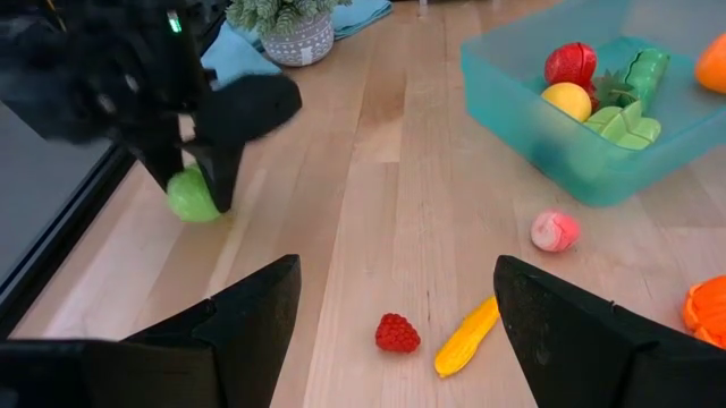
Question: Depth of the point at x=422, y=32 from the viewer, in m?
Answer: 0.493 metres

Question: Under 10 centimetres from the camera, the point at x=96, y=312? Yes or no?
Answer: no

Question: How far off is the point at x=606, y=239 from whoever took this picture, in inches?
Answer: 10.3 inches

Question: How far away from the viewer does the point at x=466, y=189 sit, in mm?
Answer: 308 millimetres

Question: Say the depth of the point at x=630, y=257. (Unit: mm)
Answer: 249 millimetres

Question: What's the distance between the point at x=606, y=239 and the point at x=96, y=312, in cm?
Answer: 37.9 centimetres

